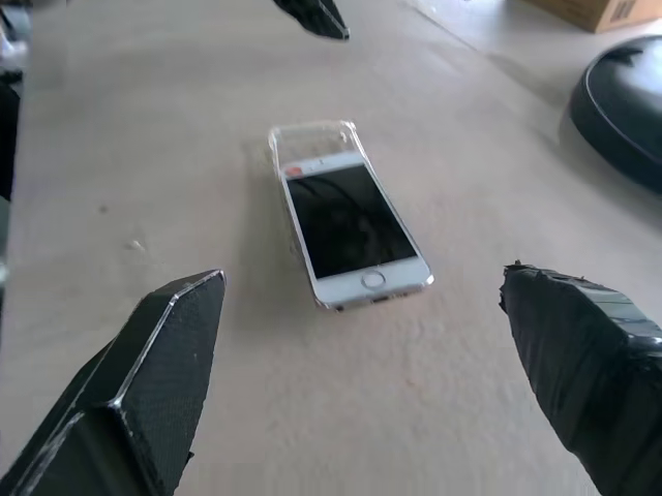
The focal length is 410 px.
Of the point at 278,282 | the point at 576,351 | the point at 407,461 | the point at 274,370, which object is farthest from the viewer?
the point at 278,282

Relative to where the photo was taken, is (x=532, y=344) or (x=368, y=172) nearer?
(x=532, y=344)

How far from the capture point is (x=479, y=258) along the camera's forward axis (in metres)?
0.227

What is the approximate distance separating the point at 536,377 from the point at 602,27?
453 mm

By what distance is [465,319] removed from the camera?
203mm

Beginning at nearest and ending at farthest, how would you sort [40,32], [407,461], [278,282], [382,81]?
1. [407,461]
2. [278,282]
3. [382,81]
4. [40,32]

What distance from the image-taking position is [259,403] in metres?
0.179

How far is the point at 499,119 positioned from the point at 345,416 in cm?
25.2

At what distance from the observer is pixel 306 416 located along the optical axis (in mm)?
174

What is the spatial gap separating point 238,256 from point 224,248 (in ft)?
0.035

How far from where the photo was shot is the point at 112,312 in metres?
0.210

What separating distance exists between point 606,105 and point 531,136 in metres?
0.049

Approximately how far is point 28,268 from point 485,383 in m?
0.250

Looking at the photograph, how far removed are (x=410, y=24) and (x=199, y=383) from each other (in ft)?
1.463

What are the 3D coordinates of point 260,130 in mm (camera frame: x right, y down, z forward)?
(-50, -88, 311)

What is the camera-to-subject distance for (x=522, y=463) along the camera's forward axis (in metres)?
0.160

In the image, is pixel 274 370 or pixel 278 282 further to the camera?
pixel 278 282

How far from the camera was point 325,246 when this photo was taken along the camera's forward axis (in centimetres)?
21.8

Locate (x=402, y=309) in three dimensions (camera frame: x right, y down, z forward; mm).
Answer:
(39, 32, 208)

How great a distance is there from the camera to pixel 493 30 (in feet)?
1.351

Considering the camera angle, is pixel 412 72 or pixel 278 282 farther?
pixel 412 72

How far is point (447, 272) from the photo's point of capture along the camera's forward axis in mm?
221

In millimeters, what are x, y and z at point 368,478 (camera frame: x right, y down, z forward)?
(17, 91, 158)
